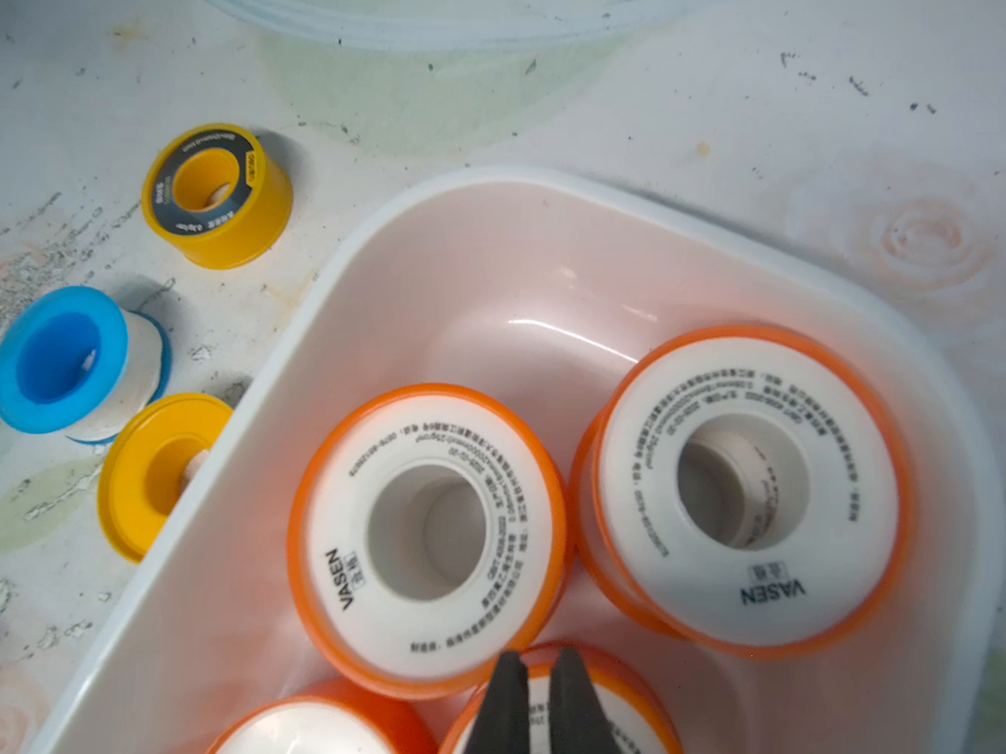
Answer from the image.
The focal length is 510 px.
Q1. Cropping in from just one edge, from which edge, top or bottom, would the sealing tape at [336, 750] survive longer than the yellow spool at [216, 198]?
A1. top

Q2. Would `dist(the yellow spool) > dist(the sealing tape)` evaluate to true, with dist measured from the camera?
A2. yes

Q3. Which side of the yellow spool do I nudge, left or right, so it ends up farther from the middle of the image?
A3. right

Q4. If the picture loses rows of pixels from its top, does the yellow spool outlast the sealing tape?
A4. no

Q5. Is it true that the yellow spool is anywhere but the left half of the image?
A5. no

